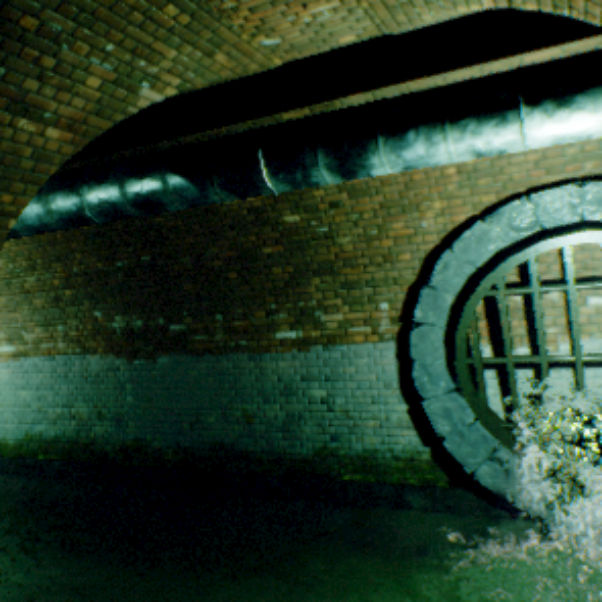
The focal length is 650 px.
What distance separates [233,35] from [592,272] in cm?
449

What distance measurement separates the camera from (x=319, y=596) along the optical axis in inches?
260

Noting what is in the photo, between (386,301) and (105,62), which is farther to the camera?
(386,301)

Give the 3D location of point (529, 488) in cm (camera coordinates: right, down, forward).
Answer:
(223, 190, 727)

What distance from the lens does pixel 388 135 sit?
17.4 ft

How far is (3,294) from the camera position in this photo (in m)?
10.0

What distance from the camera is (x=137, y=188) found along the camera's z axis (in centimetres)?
614

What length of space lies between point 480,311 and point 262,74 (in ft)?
12.0

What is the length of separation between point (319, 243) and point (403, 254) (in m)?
0.97

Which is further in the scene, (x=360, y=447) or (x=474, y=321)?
(x=360, y=447)

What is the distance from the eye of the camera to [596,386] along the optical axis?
7317 mm

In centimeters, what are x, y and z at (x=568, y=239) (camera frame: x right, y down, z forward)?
(241, -58, 668)

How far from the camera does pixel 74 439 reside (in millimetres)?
9739

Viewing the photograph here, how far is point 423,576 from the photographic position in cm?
676

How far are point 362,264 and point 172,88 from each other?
3622 mm

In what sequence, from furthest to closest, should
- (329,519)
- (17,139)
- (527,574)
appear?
(329,519) → (527,574) → (17,139)

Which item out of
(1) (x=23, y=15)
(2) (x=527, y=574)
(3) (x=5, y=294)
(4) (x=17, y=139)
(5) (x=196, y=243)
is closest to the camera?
(1) (x=23, y=15)

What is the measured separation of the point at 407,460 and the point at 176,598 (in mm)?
3072

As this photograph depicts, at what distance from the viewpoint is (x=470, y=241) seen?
7.27 meters

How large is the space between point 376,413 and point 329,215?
7.91 ft

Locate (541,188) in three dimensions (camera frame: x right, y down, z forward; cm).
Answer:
(232, -113, 709)

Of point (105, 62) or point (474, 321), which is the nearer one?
point (105, 62)

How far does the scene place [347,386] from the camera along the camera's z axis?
323 inches
